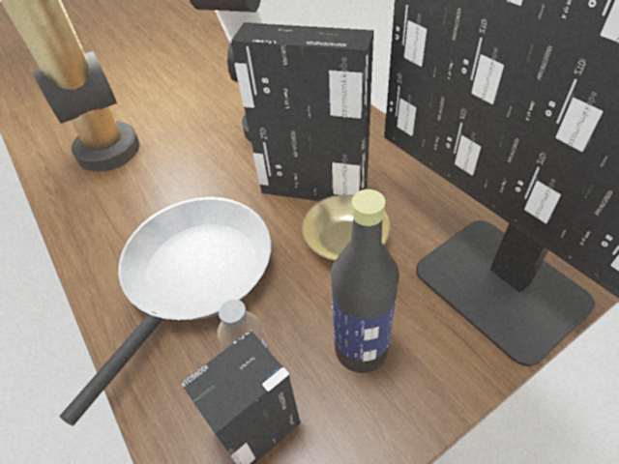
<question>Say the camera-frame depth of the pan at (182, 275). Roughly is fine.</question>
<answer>Estimated at 75 cm.</answer>
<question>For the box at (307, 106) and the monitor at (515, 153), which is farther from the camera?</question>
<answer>The more distant is the box.</answer>
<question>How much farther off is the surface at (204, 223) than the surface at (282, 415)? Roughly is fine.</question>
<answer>The gap is 29 cm.</answer>
